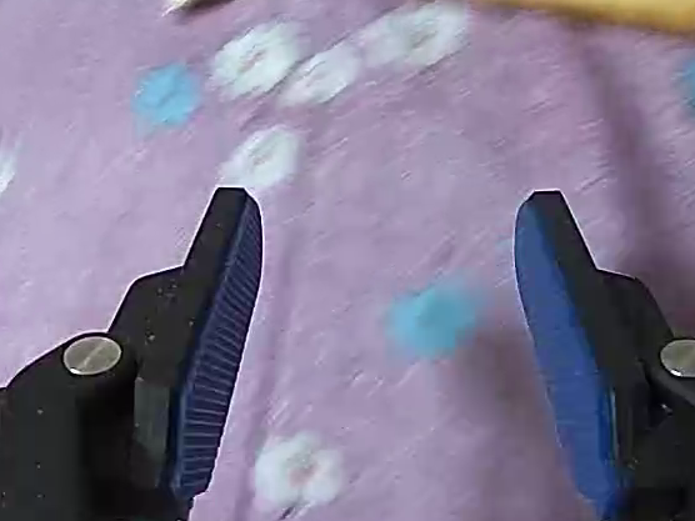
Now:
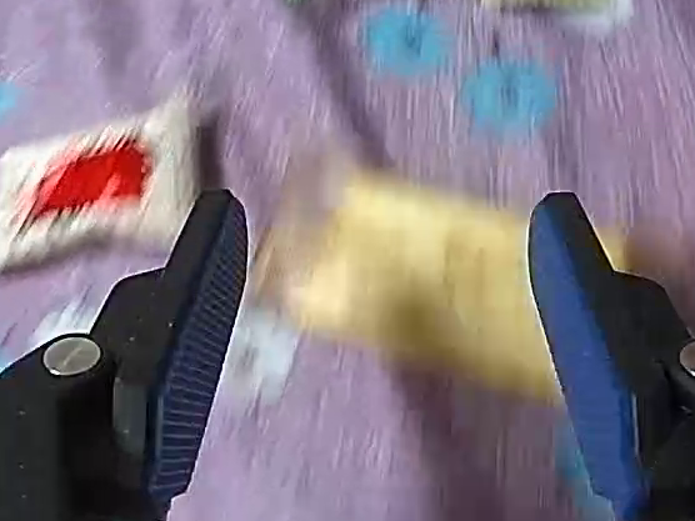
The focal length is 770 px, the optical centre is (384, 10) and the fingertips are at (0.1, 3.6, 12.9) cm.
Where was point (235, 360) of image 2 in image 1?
[411, 42]
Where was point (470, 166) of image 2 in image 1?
out of view
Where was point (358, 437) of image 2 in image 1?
[522, 82]
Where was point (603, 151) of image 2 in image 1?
out of view
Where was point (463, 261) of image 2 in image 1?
out of view
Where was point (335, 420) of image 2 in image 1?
[503, 70]
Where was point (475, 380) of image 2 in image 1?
[614, 20]
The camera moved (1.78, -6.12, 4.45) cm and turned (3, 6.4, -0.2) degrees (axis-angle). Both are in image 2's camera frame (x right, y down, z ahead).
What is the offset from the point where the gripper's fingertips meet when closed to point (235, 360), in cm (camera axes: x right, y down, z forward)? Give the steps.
In image 1: (411, 42)
Lens distortion: too large to triangulate
Depth by eye ≈ 15.9 cm
Right of the camera ≈ -3.4 cm
Down from the camera ≈ 7.9 cm
From the fingertips = (right, down, depth) − fingertips = (-3.4, 7.9, 15.9) − (0.1, 3.6, 12.9) = (-3.5, 4.3, 3.0) cm
Between the fingers? no
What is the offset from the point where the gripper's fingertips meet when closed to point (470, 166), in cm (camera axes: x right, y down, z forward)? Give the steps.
In image 1: out of view, so can't triangulate
Depth by eye ≈ 17.5 cm
Right of the camera = (x − centre x) × depth / focal length = (470 − 384) × 17.5 / 770 = 2.0 cm
Down from the camera = (y − centre y) × depth / focal length = (166 − 10) × 17.5 / 770 = 3.5 cm
From the fingertips = (right, down, depth) − fingertips = (2.0, 3.5, 17.5) − (0.1, 3.6, 12.9) = (1.9, -0.1, 4.6) cm
Between the fingers? no
